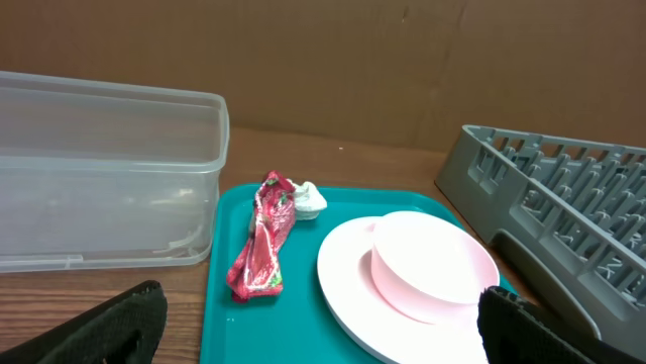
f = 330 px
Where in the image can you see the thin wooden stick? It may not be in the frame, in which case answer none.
none
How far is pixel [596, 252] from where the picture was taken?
Around 0.309 m
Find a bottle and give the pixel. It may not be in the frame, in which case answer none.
none
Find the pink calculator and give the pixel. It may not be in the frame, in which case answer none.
none
